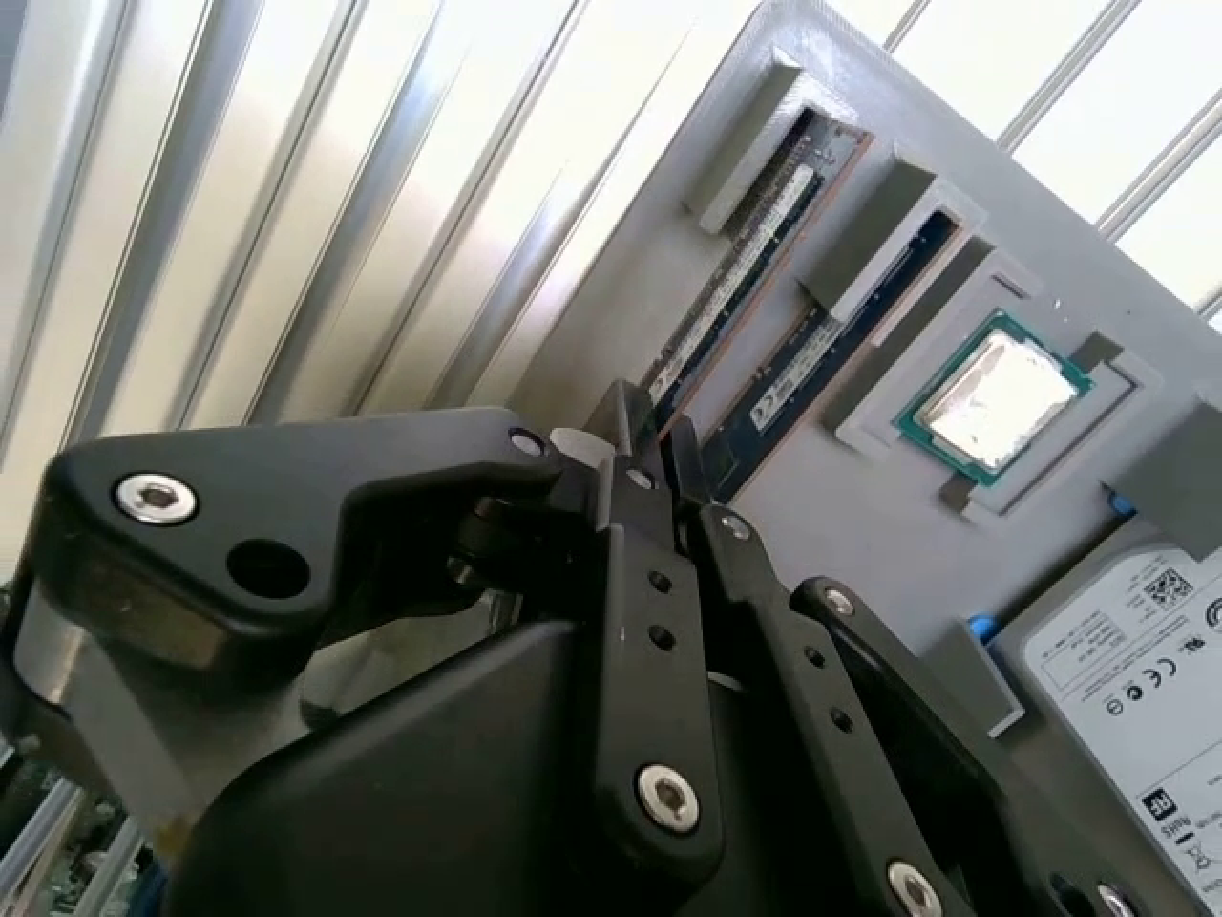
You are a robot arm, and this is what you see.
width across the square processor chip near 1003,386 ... 3.7 centimetres
